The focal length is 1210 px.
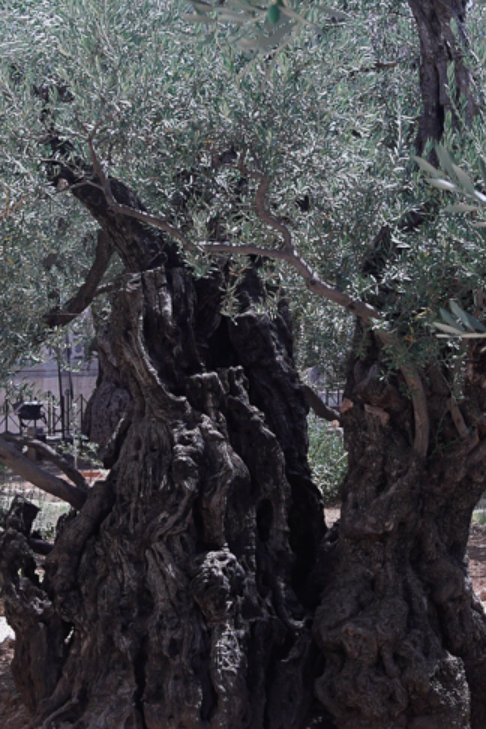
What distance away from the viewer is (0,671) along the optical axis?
9506 millimetres

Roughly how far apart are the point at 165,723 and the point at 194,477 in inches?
53.8

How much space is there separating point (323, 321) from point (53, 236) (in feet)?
7.70

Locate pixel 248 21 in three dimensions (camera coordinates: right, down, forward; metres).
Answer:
(0.01, -0.89, 3.08)

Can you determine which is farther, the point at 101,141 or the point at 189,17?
the point at 101,141

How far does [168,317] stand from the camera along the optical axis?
7409 millimetres

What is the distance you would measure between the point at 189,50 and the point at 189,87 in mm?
361

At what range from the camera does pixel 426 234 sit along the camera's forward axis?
6.47 meters

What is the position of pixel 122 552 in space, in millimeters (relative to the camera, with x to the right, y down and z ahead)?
(-723, 1120, 7279)

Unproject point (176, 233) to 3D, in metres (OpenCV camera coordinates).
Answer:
(-0.37, -0.74, 6.71)

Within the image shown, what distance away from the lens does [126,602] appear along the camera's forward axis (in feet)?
23.7

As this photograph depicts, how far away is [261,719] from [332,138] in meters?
3.33

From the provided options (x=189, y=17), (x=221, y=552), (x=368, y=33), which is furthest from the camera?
(x=368, y=33)

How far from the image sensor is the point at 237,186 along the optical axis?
6.99 meters

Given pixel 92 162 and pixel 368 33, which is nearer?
pixel 92 162

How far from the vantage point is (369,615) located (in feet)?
23.1

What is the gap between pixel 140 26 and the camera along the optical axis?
23.8ft

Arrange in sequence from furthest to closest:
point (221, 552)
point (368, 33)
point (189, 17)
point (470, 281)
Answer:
point (368, 33) > point (221, 552) > point (470, 281) > point (189, 17)

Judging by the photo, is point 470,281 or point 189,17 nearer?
point 189,17

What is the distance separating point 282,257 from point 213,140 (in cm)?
91

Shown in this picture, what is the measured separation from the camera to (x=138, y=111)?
22.1 ft

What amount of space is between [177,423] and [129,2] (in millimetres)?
2715

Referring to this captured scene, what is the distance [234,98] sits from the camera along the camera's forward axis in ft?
21.3
